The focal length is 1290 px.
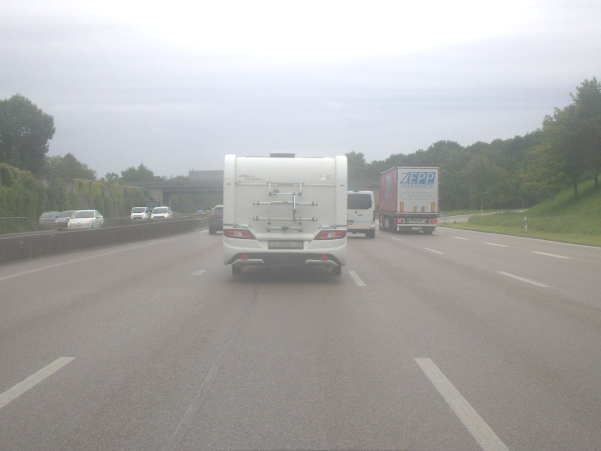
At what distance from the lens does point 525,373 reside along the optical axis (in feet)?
38.8

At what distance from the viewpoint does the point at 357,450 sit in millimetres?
8082

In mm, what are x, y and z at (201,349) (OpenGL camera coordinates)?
(-1042, -1297, -13554)

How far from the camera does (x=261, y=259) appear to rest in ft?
78.7

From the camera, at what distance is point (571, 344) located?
46.6 ft

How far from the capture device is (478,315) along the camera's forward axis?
17992 millimetres

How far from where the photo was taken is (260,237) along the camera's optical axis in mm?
23983

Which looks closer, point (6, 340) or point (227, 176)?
point (6, 340)

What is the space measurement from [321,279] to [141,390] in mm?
15838

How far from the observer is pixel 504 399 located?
33.7 ft

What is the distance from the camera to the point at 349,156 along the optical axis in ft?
79.4

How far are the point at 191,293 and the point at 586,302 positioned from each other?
6.55m

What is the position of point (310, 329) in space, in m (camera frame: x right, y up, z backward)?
(0.13, -1.26, -15.82)

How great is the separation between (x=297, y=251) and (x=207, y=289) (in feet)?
6.49

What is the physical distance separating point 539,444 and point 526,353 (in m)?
5.32

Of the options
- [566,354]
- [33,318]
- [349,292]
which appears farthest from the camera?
[349,292]

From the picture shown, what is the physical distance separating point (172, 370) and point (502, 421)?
12.1ft

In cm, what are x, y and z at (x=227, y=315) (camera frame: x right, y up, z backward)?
(-100, -122, -1766)

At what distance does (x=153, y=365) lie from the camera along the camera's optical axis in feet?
40.0

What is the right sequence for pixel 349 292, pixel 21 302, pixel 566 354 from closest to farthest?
pixel 566 354 → pixel 21 302 → pixel 349 292

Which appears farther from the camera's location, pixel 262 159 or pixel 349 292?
pixel 262 159

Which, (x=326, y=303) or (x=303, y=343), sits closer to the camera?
(x=303, y=343)

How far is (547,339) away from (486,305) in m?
5.04
